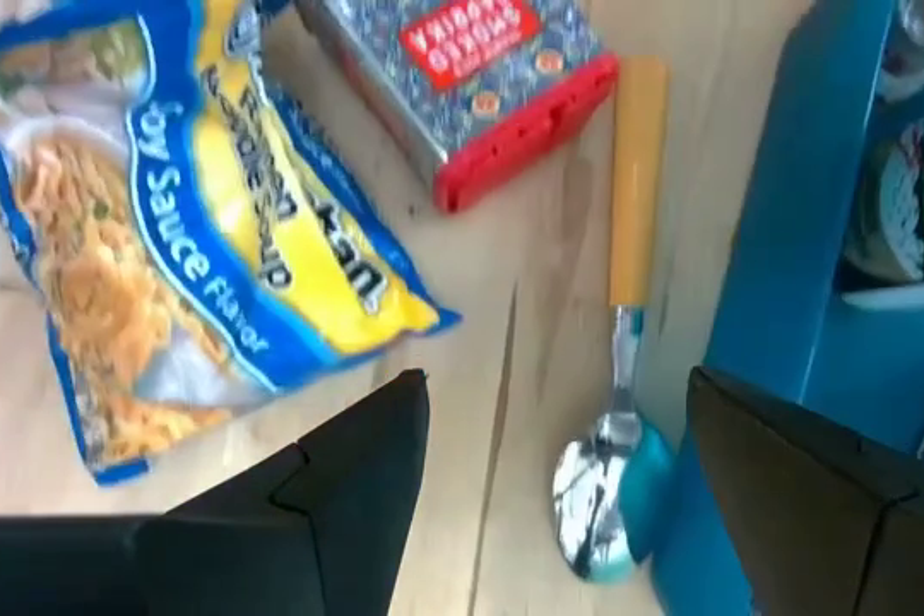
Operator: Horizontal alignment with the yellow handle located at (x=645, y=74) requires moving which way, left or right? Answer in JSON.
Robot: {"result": "right"}
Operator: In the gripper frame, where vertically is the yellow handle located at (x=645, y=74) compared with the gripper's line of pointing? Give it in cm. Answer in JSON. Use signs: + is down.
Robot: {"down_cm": -6.4}
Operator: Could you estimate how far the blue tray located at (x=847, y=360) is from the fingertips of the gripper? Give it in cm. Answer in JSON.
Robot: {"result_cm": 15.8}
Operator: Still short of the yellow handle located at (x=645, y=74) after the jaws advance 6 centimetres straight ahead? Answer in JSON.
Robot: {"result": true}
